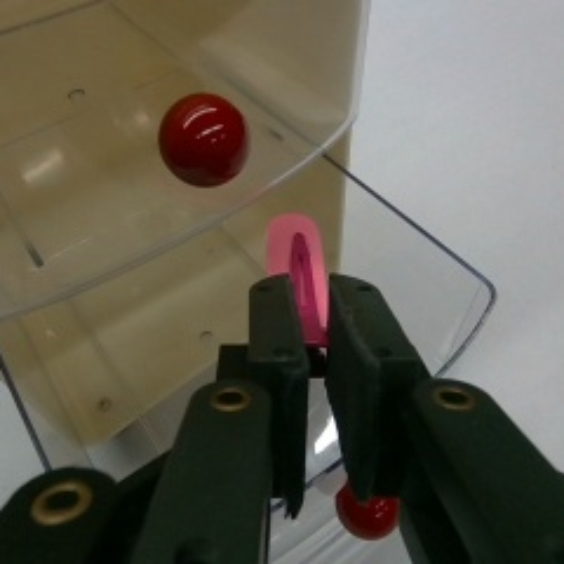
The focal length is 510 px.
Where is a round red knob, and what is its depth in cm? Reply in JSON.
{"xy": [203, 128], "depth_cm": 9.2}
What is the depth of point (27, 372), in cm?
19.2
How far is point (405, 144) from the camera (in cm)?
30.4
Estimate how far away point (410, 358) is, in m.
0.076
